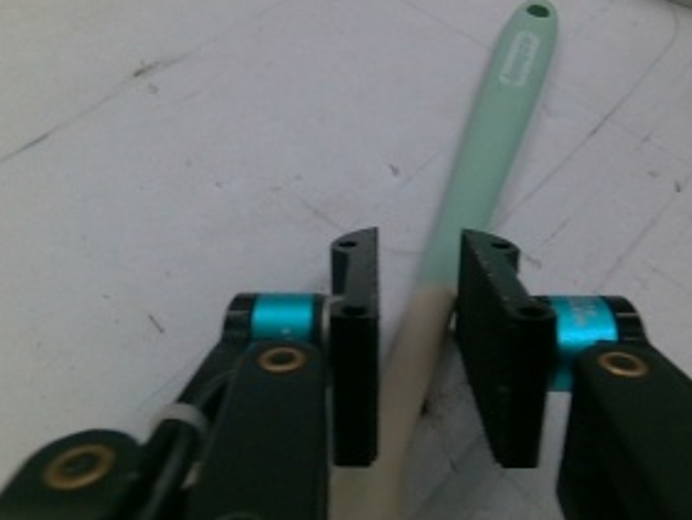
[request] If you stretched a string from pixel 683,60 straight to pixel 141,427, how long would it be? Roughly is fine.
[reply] About 17 cm, straight-line.
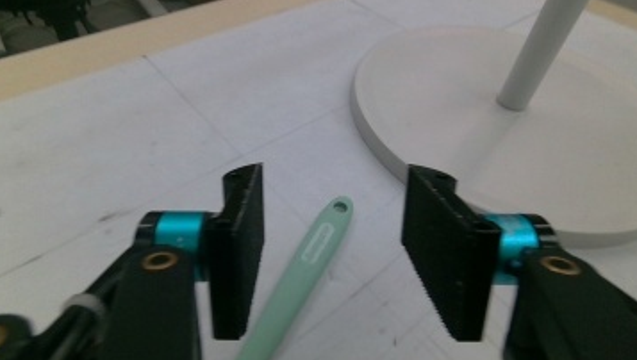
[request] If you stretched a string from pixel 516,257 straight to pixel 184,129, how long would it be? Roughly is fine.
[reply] About 20 cm, straight-line.
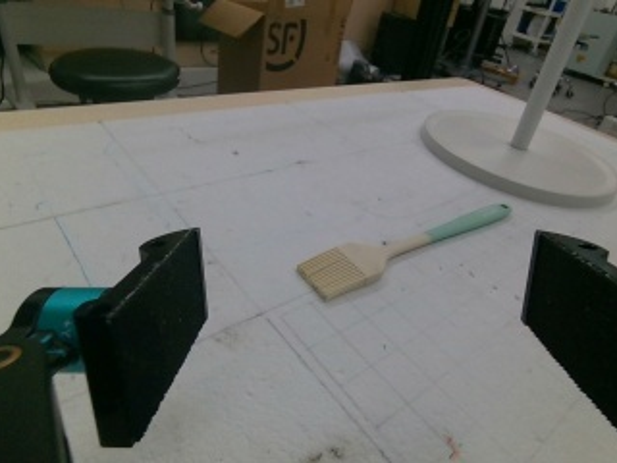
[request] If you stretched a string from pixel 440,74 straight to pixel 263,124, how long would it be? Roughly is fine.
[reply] About 336 cm, straight-line.
